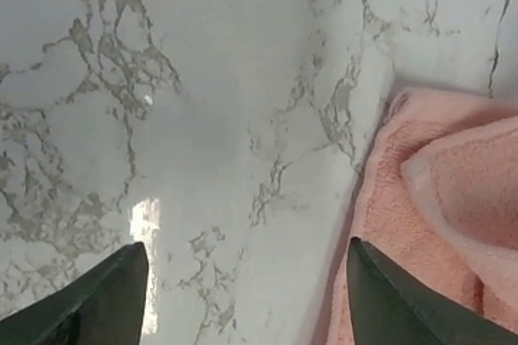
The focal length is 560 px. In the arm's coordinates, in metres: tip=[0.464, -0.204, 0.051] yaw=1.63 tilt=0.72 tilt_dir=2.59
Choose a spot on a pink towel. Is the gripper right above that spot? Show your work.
Pink towel: pixel (517, 212)
Where the gripper would land: (192, 212)
Error right in the picture ≈ 0.126 m
Error up in the picture ≈ -0.014 m
Picture right, in the arm's axes = (cos(yaw), sin(yaw)) = (cos(1.63), sin(1.63)) = (-0.059, 0.998)
Picture up, in the arm's axes = (-sin(yaw), cos(yaw)) = (-0.998, -0.059)
Move = error right × picture right + error up × picture up = 0.126 × (-0.059, 0.998) + (-0.014) × (-0.998, -0.059) = (0.007, 0.127) m
New position = tip + move = (0.464, -0.204) + (0.007, 0.127) = (0.471, -0.077) m
Distance to move = √(0.007² + 0.127²) = 0.127 m
Lined up (within 0.02 m)? 0.127 ≥ 0.02, so no
